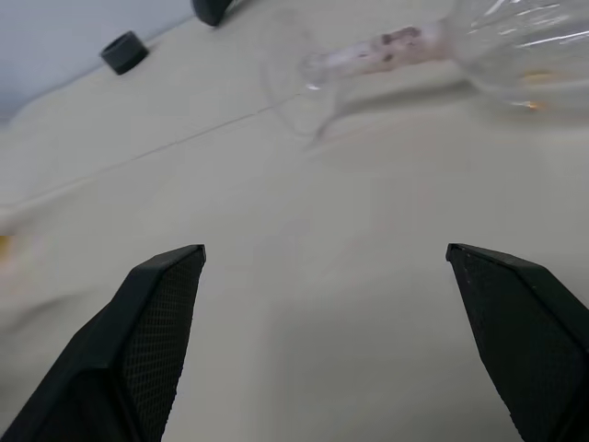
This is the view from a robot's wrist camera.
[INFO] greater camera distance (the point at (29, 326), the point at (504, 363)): the point at (29, 326)
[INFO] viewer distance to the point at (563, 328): 0.061 metres
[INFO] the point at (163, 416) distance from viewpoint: 0.071 metres
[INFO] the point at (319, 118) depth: 0.229 metres
